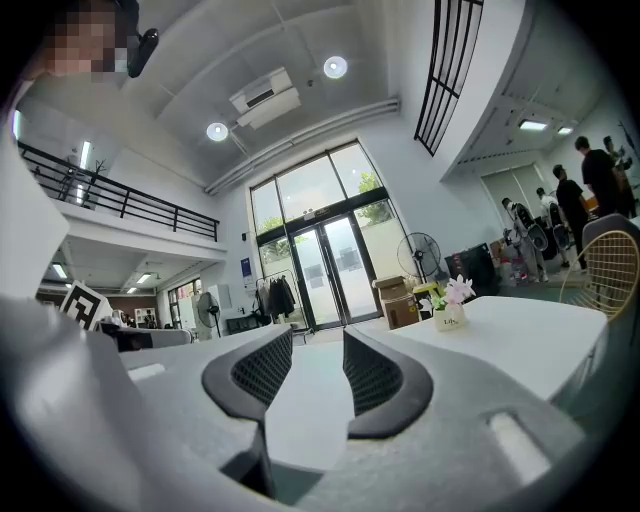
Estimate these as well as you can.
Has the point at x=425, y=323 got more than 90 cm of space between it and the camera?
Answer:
No
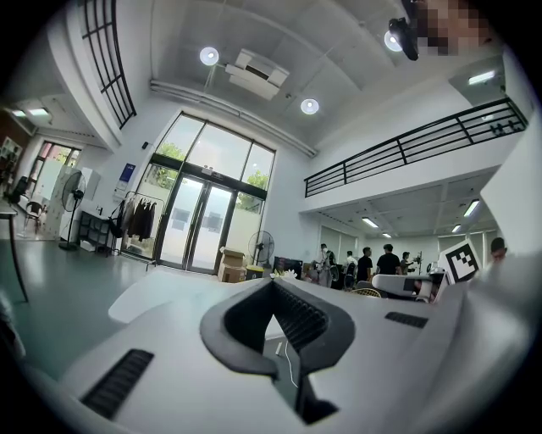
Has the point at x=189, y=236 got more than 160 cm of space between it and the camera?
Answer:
Yes
